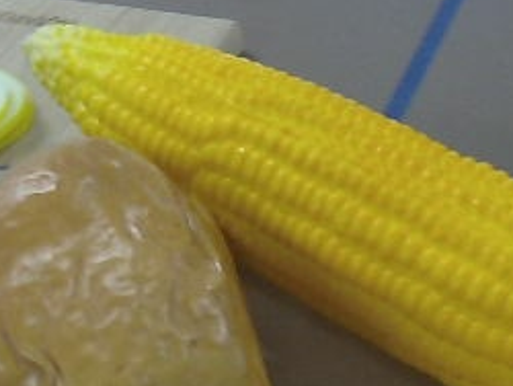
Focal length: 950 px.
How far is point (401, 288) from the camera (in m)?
0.206
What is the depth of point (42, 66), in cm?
24.7
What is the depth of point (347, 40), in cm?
48.4
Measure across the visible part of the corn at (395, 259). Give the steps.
Actual size ≈ 4.7 cm
Opposite edges: (357, 332), (453, 153)
Size in the image = √((453 - 357)² + (332 - 153)²) = 203 px
